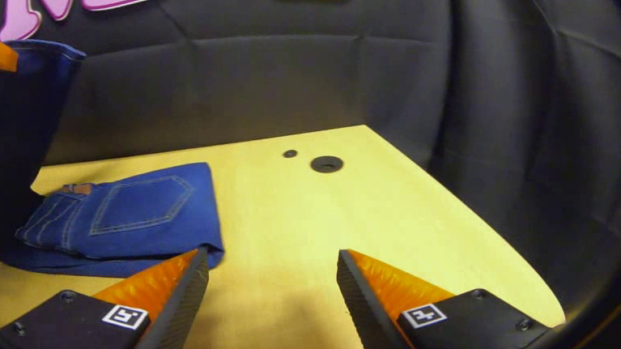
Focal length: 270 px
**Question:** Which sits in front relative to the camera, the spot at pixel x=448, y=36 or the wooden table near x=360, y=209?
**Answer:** the wooden table near x=360, y=209

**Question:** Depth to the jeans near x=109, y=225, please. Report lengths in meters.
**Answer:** 0.230 meters

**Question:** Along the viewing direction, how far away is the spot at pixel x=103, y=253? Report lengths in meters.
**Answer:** 0.203 meters

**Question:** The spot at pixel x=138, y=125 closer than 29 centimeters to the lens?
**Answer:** nope

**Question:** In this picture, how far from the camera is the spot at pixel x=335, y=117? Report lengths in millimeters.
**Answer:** 494 millimeters

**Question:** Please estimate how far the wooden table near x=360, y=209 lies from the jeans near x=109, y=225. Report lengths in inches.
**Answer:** 11.8 inches

